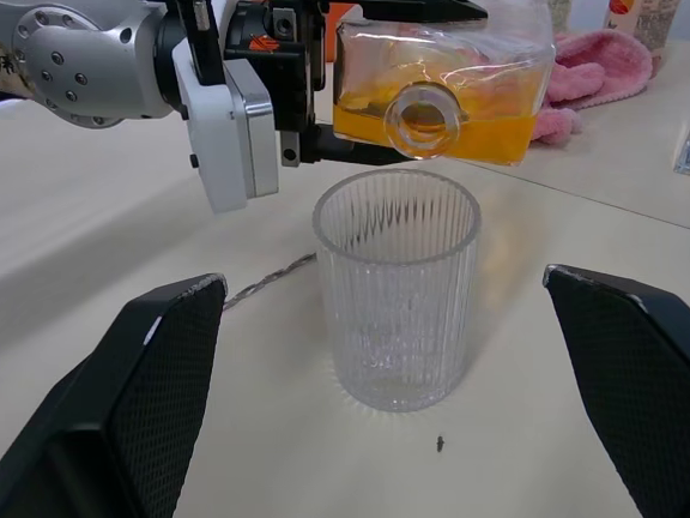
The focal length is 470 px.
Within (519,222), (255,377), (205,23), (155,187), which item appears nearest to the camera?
(205,23)

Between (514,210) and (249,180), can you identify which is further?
(514,210)

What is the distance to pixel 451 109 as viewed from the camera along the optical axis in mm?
191

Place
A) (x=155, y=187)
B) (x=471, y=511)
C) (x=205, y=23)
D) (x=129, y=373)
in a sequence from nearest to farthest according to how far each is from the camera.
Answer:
1. (x=129, y=373)
2. (x=205, y=23)
3. (x=471, y=511)
4. (x=155, y=187)

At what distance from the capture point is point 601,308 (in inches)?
3.27

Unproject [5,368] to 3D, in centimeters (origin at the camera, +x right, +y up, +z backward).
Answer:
(-18.9, -6.1, -26.0)

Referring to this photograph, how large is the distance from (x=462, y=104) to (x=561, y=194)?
0.637ft

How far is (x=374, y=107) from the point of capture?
0.659 ft

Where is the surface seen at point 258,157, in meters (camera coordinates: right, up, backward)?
(-0.032, 0.038, -0.174)

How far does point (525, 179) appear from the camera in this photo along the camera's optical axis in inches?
14.54

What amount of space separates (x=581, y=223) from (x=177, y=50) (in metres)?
0.276

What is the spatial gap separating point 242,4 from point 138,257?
0.197 meters

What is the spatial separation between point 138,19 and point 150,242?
180 mm

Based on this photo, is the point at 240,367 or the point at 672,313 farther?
the point at 240,367

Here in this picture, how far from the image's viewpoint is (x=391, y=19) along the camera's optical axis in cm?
19.6

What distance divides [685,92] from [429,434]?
46.7cm

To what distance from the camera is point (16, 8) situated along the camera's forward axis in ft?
0.636

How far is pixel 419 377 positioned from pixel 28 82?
224mm

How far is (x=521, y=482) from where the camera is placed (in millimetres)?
196

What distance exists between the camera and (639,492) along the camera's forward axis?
75mm

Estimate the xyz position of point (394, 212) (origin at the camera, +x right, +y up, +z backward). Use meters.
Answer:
(0.024, 0.022, -0.223)

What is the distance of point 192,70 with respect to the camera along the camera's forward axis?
16.7 centimetres
